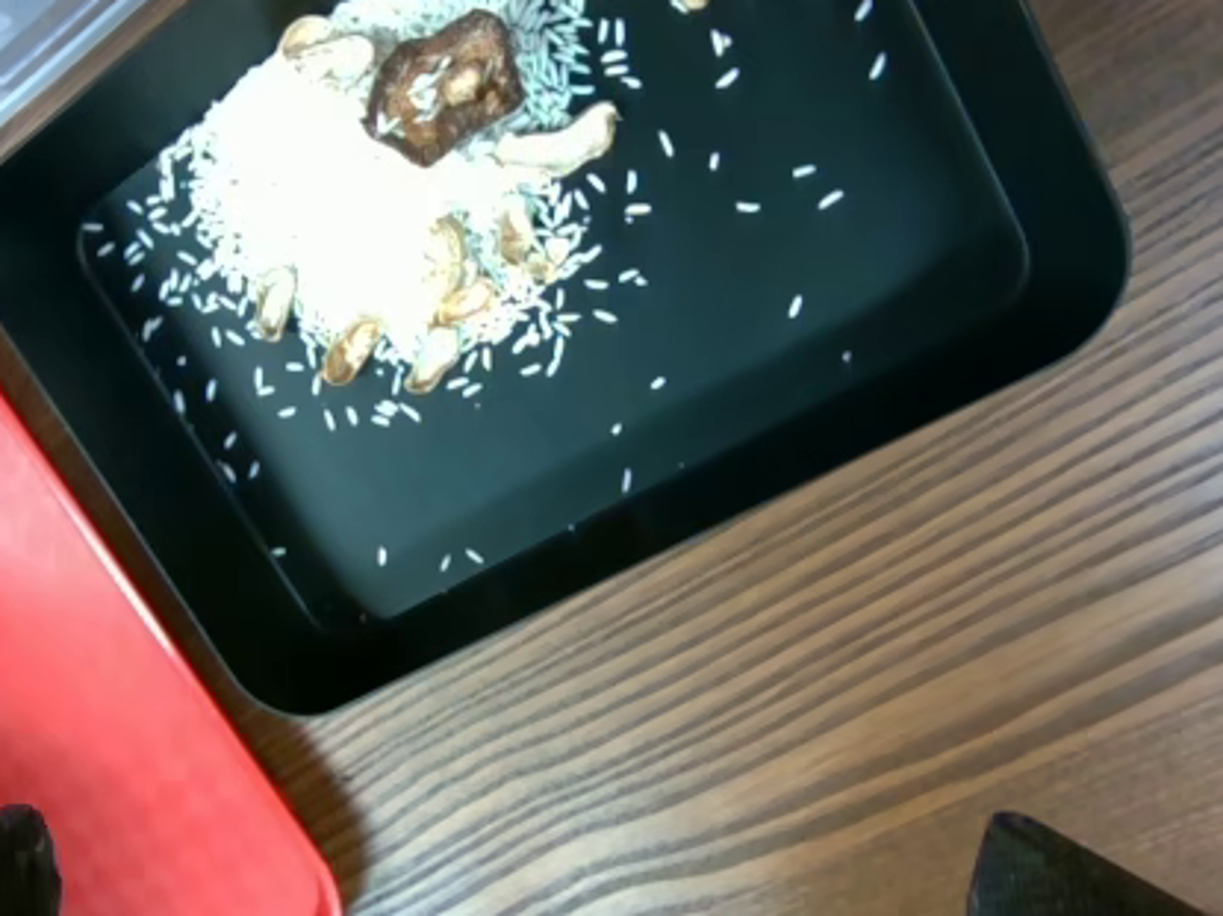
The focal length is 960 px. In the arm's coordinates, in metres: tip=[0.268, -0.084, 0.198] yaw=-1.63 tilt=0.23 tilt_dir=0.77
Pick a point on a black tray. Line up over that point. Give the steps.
Black tray: pixel (956, 272)
Spot straight below the gripper: (633, 443)
Offset right in the image ≈ 0.085 m
Offset up in the image ≈ 0.052 m
Image right, in the arm's axes = (cos(yaw), sin(yaw)) = (cos(-1.63), sin(-1.63)) = (-0.059, -0.998)
Image up, in the arm's axes = (-sin(yaw), cos(yaw)) = (0.998, -0.059)
Move = offset right * image right + offset up * image up = 0.085 * (-0.059, -0.998) + 0.052 * (0.998, -0.059) = (0.047, -0.088) m
Goal = tip + move = (0.268, -0.084) + (0.047, -0.088) = (0.315, -0.172) m
Length of the move = sqrt(0.047^2 + (-0.088)^2) = 0.100 m
Lined up to begin with (within 0.02 m)? 0.100 >= 0.02, so no
